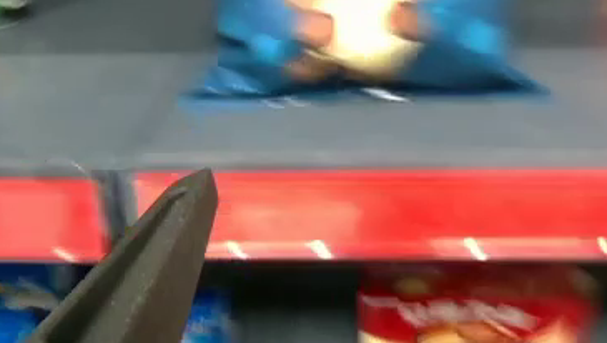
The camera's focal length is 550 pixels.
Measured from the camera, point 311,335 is 26.7 inches away.
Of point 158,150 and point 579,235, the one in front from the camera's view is point 579,235.
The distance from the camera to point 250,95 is 13.2 inches.
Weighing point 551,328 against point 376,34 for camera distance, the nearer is point 376,34.
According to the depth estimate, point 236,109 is 13.2 inches from the camera.
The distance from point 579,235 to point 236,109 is 8.1 inches.
